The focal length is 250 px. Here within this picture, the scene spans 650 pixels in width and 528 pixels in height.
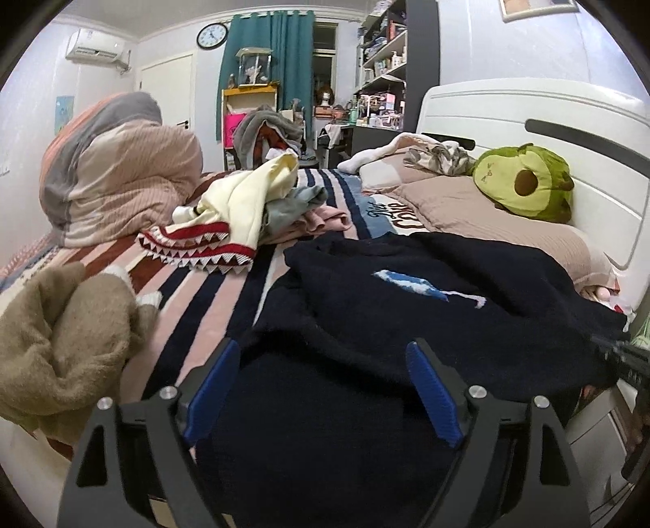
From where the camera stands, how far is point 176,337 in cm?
24.9

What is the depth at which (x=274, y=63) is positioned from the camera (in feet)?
6.655

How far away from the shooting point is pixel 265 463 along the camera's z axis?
0.143m

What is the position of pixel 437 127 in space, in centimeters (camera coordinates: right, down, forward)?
(64.2, -82.2, 111.1)

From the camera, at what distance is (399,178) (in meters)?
0.853

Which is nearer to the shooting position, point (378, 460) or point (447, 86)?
point (378, 460)

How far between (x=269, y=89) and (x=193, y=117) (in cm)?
101.6

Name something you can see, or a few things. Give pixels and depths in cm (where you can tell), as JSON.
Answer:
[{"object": "avocado plush", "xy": [528, 183]}, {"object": "rolled duvet", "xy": [114, 179]}, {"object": "white headboard", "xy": [549, 110]}, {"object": "striped bedspread", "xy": [211, 293], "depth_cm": 33.1}, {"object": "dark navy knit sweater", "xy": [406, 309], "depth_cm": 26.7}, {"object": "tan fleece garment", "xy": [61, 337]}]

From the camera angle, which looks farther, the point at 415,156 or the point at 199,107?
the point at 199,107

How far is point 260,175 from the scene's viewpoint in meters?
0.422

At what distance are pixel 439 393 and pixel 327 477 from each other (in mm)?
129

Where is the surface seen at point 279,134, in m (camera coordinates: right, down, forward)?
(-0.352, -1.146, 1.792)

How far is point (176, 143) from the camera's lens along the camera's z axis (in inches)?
22.88

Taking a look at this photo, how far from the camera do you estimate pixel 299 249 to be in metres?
0.346

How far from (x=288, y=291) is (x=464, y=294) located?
26.1cm

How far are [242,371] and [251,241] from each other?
0.213m

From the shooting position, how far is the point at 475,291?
0.332 meters

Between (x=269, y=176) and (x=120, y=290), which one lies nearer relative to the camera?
(x=120, y=290)
